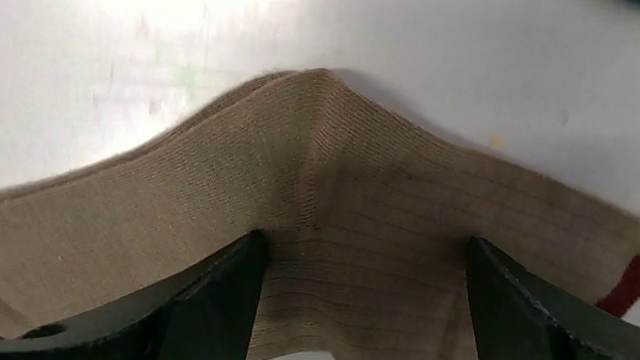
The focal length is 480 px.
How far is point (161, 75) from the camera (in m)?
0.134
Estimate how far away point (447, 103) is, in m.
0.140
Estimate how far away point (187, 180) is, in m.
0.145
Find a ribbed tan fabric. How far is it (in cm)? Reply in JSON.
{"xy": [366, 204], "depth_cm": 14.6}
